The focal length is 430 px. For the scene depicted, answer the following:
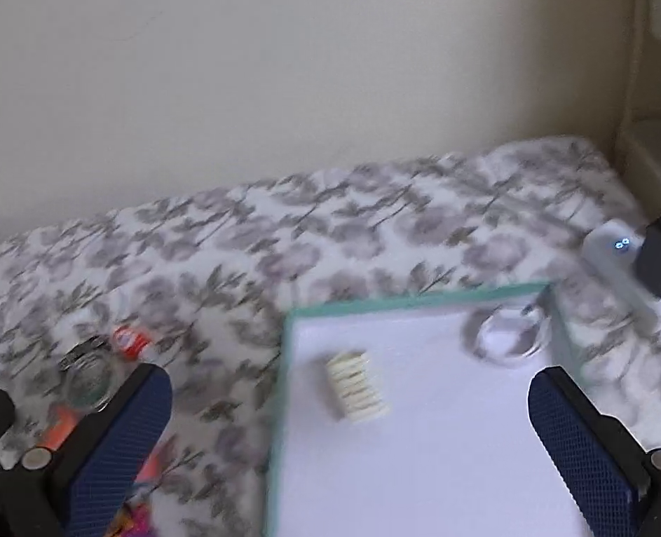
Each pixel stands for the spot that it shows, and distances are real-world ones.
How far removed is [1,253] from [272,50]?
0.589 metres

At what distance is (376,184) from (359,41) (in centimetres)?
17.4

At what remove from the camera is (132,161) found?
563mm

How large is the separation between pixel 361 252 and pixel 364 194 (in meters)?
0.094

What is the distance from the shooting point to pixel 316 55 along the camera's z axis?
466 millimetres

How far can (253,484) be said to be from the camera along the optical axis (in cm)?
30.3

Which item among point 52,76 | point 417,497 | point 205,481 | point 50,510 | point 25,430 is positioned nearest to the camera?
point 50,510

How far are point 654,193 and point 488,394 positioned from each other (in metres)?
0.375

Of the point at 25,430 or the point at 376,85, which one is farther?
the point at 376,85

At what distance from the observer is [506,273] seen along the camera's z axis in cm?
38.9

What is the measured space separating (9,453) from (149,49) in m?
0.502

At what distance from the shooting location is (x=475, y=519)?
25.1 cm

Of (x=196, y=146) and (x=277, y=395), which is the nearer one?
(x=277, y=395)

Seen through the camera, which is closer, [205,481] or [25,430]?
[205,481]

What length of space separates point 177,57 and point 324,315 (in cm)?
36.1

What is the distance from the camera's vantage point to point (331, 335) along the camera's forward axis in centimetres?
38.0

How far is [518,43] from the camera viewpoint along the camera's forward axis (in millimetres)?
443

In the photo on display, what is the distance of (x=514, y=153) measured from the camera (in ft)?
1.659

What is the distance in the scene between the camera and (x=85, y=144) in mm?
542

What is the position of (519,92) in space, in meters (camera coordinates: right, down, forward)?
(0.246, -0.228, 0.490)

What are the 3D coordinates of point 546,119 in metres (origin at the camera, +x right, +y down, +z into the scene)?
(0.297, -0.202, 0.515)

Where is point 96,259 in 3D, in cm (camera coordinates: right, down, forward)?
(-32.1, -0.8, 53.0)

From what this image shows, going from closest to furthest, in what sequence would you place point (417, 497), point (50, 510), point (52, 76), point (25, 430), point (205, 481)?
point (50, 510) → point (417, 497) → point (205, 481) → point (25, 430) → point (52, 76)
